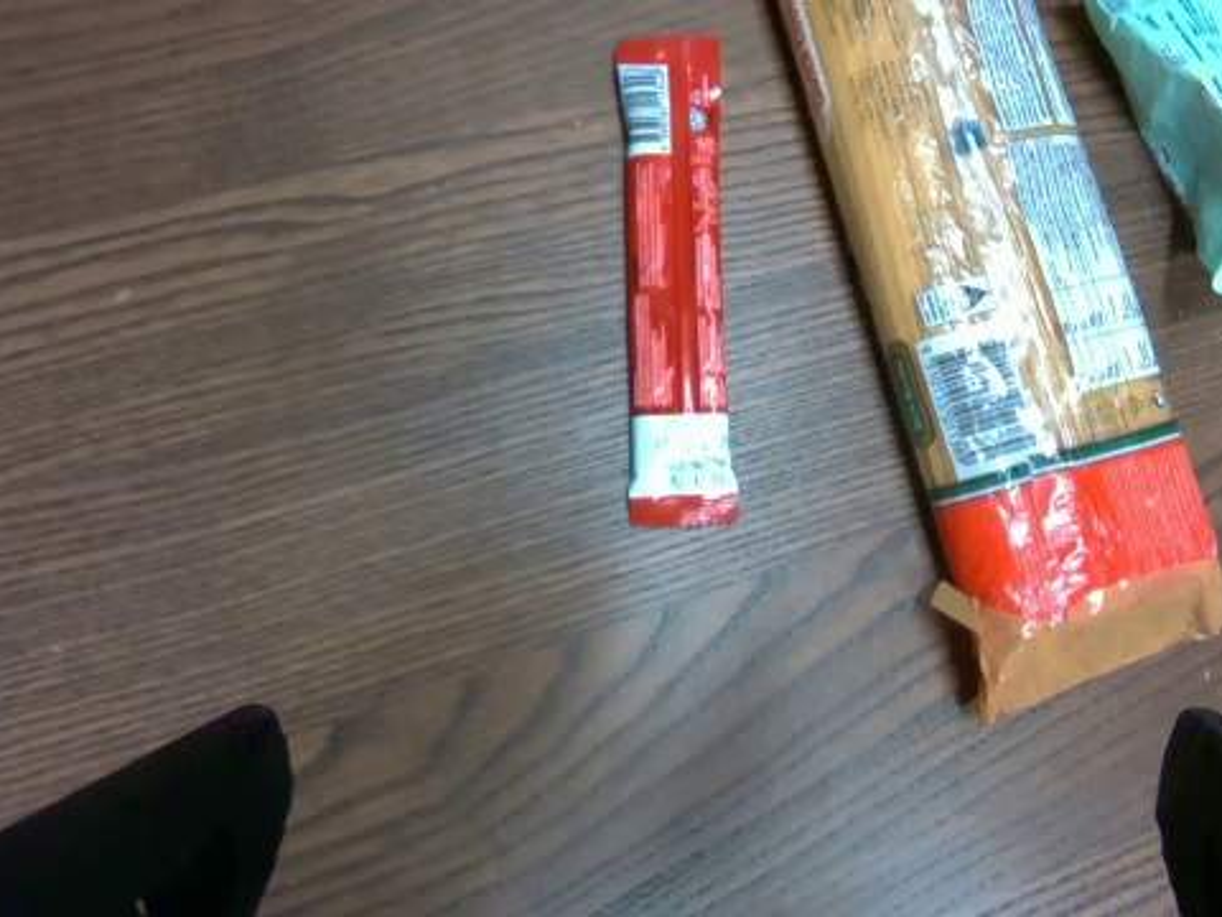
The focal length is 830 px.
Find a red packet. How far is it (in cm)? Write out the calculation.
Location: (686, 487)
Edge pixels: (631, 283), (722, 280)
Size in the image = sqrt((722 - 631)^2 + (283 - 280)^2) = 91 px
True size: about 2.8 cm
Depth = focal length * true size / size in the image = 830 * 2.8 / 91 = 25.5 cm
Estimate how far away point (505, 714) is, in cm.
24.1
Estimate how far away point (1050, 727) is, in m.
0.27
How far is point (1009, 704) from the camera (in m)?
0.25
